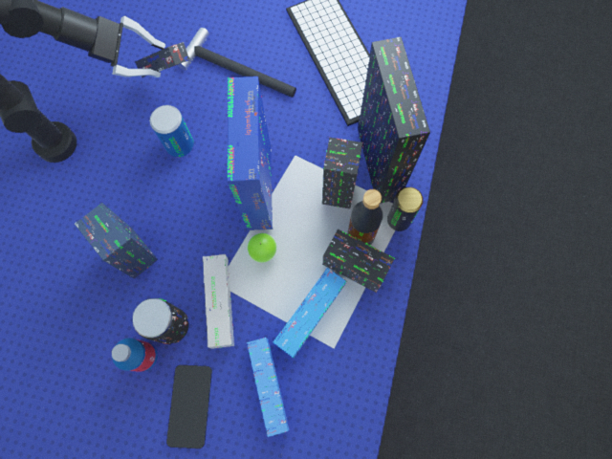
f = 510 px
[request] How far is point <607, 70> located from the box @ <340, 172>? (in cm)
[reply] Roughly 170 centimeters.
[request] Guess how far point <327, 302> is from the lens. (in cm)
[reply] Roughly 102 centimeters.
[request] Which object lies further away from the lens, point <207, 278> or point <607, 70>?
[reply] Point <607, 70>.
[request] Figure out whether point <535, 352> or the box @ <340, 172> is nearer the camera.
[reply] The box @ <340, 172>.
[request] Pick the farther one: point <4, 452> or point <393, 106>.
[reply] Point <4, 452>.
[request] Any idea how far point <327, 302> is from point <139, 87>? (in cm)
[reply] Roughly 69 centimeters.
